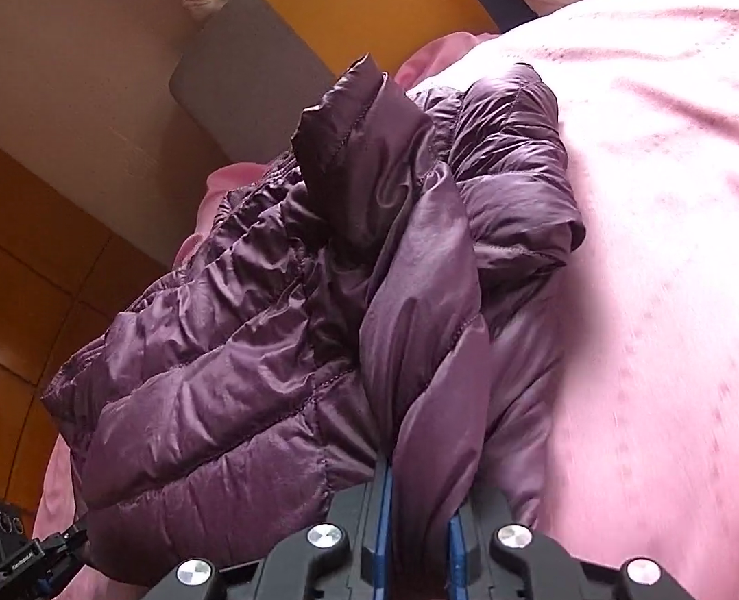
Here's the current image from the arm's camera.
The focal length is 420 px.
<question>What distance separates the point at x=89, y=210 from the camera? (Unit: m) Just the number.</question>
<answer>1.583</answer>
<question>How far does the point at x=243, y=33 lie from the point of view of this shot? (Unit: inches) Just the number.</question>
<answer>37.7</answer>
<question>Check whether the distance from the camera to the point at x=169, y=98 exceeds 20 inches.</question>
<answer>yes</answer>
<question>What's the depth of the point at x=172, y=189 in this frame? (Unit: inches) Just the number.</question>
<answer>62.1</answer>
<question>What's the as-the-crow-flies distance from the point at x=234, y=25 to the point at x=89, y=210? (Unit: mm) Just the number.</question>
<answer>1123</answer>
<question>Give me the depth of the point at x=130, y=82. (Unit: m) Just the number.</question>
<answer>1.215</answer>
